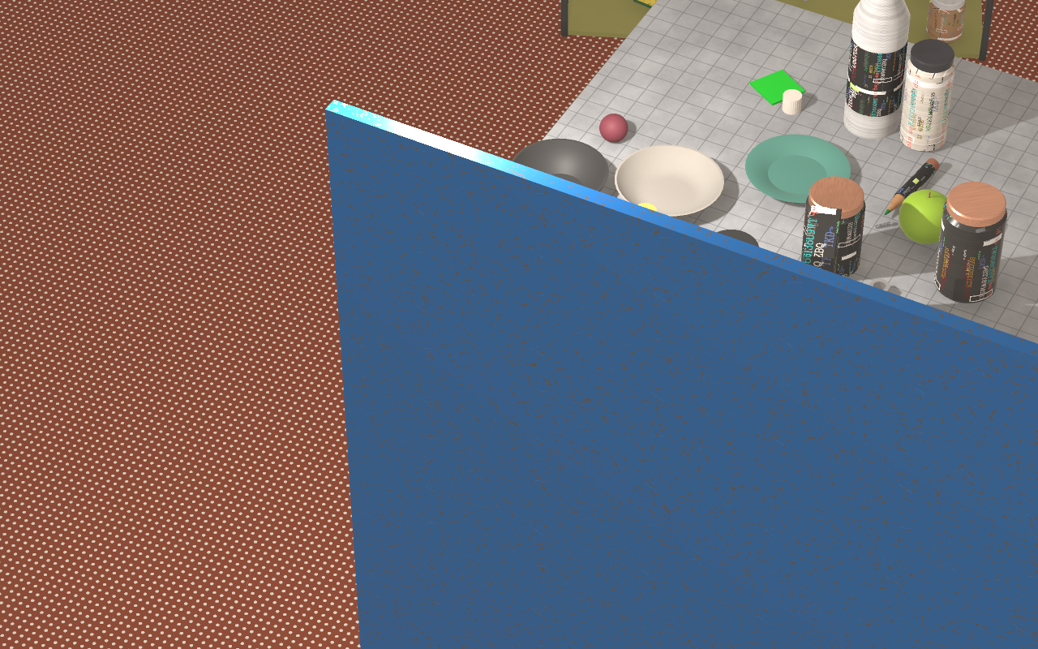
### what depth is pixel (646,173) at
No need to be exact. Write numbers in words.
Three hundred ninety-four centimetres

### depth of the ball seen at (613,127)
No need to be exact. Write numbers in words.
Three hundred ninety-seven centimetres

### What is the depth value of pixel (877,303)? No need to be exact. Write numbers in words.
Three hundred fourteen centimetres

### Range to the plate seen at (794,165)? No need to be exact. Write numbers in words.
Three hundred ninety-five centimetres

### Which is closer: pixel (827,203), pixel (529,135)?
Pixel (827,203)

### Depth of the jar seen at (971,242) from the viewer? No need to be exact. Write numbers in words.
Three hundred sixty-eight centimetres

